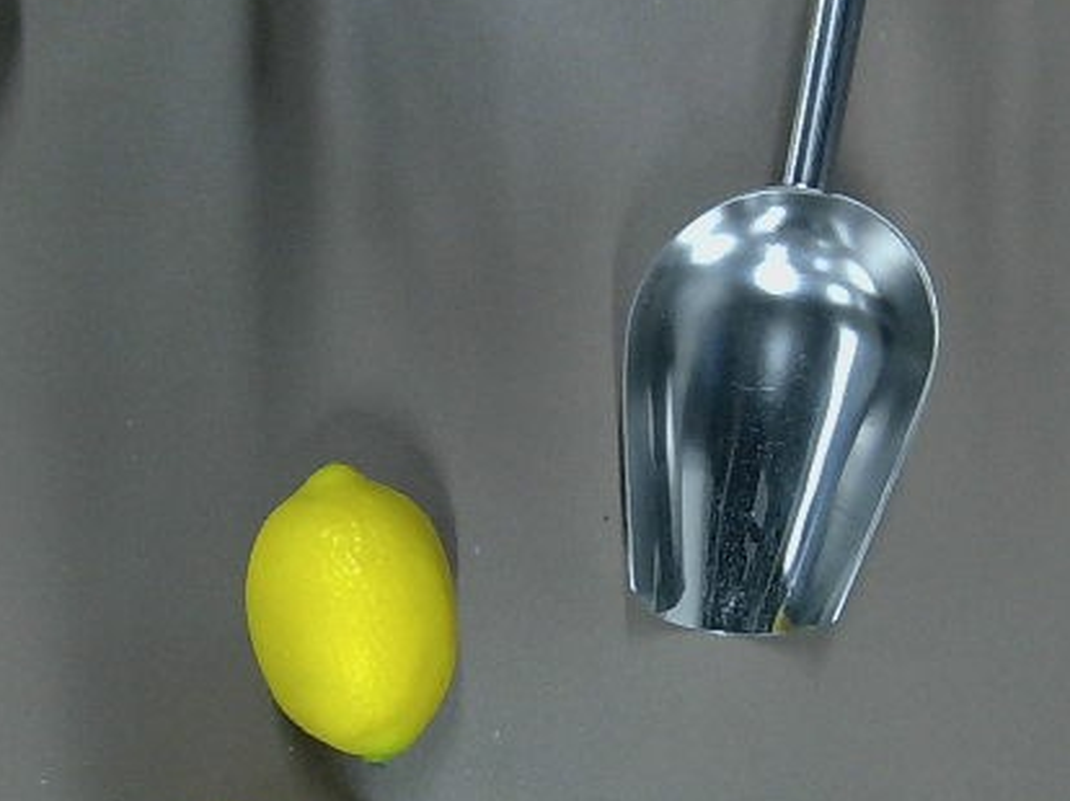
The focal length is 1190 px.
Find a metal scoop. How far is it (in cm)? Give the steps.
Position in the image: (784, 316)
Opposite edges: (693, 222), (933, 302)
Size in pixels = sqrt((933 - 693)**2 + (302 - 222)**2) = 253 px
True size ~ 7.9 cm
Depth = focal length * true size / size in pixels = 1190 * 7.9 / 253 = 37.2 cm
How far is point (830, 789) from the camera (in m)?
0.41
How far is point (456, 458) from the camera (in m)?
0.41
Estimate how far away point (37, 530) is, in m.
0.41
